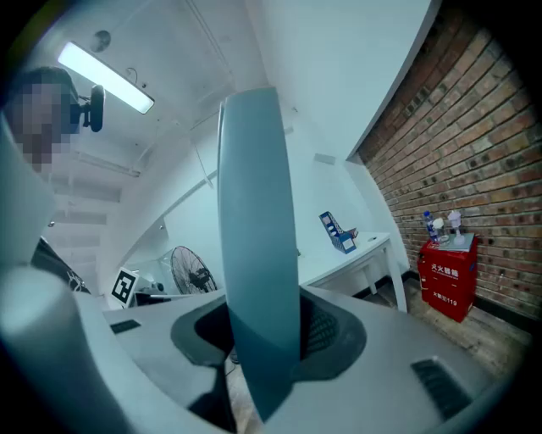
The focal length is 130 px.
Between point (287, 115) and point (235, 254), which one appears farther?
point (287, 115)

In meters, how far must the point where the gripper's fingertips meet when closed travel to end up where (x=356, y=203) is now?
1.38

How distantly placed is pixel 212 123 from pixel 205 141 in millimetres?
327

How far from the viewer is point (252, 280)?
7.0cm

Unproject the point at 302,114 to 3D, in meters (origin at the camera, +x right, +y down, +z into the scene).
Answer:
(0.378, -1.247, 1.263)

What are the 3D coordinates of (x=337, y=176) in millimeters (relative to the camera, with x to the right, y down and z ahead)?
(705, -439, 1238)

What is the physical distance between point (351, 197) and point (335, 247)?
0.60 metres

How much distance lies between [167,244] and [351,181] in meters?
3.41

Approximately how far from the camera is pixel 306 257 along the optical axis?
1181 millimetres

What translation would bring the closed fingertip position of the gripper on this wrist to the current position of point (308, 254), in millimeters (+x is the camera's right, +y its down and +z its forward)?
(383, 317, 1124)

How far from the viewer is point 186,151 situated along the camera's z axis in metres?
1.59

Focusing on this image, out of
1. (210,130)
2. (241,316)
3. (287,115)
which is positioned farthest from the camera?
(210,130)

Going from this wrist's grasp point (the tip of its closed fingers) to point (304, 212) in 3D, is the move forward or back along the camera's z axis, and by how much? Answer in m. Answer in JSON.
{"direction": "forward", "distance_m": 1.177}

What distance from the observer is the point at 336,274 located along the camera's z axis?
660mm

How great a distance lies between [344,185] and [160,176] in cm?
267.2

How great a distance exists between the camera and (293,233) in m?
0.08

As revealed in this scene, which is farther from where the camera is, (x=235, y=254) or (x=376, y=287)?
(x=376, y=287)

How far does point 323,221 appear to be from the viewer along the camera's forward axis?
997 mm

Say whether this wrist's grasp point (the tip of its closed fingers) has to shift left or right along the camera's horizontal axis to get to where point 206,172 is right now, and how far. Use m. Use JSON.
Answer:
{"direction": "left", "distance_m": 0.823}

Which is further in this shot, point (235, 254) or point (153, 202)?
point (153, 202)

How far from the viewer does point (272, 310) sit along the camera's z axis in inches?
2.72

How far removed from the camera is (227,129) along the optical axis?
81 mm

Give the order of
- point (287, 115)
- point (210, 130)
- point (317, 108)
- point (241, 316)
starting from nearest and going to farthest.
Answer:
point (241, 316) < point (317, 108) < point (287, 115) < point (210, 130)

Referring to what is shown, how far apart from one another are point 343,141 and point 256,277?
4.254ft

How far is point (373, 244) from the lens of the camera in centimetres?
63.1

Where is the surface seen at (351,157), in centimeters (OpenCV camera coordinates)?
(78.4, -59.7, 106.8)

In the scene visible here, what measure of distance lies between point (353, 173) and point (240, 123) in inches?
52.25
